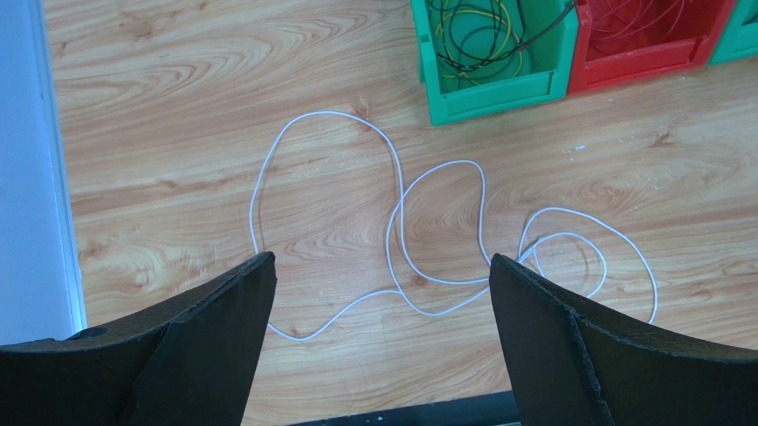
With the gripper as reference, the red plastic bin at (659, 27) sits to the right.
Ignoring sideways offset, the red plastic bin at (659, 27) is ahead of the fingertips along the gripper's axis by 11.3 inches.
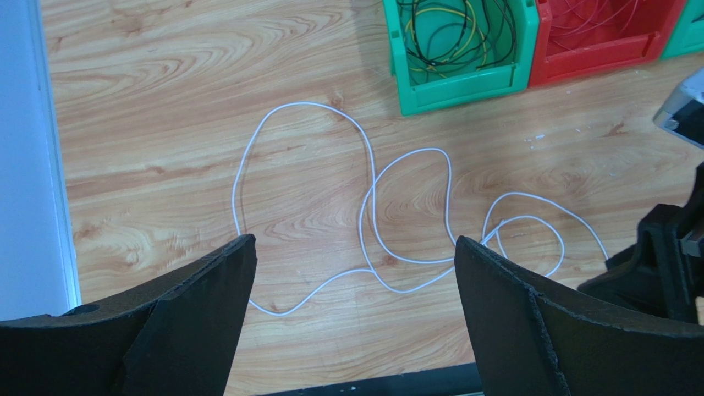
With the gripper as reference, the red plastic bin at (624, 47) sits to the right.
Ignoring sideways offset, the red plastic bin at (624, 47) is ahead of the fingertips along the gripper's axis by 9.1 inches.
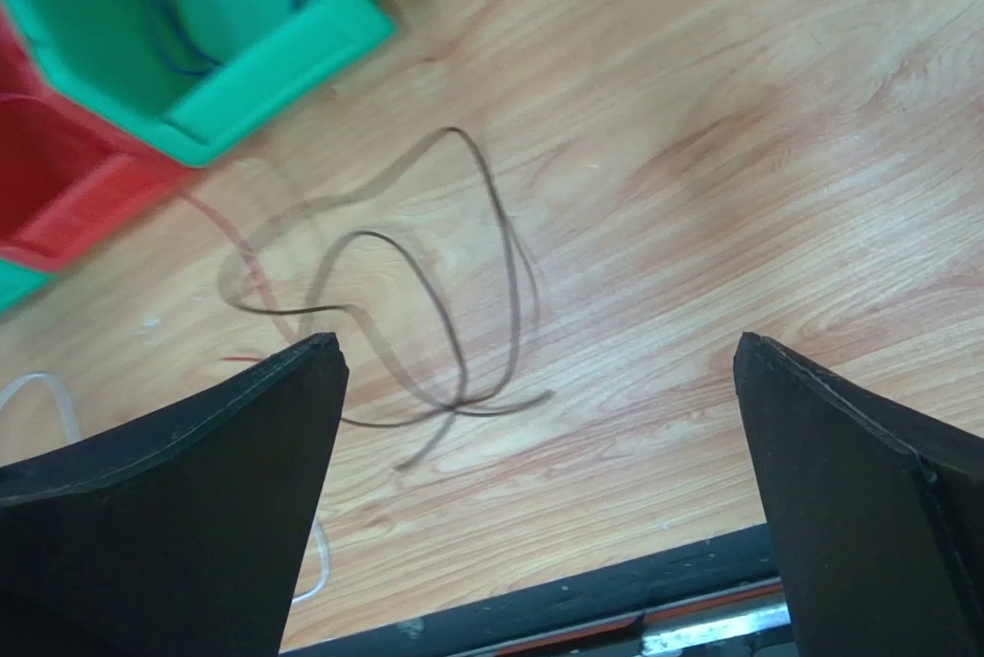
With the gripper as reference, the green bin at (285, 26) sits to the left.
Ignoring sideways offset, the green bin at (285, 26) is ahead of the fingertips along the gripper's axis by 6.4 inches.
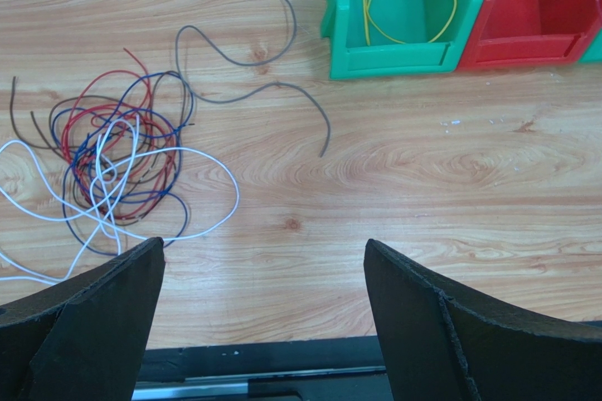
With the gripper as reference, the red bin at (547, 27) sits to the right.
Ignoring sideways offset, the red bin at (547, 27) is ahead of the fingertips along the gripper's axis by 11.6 inches.
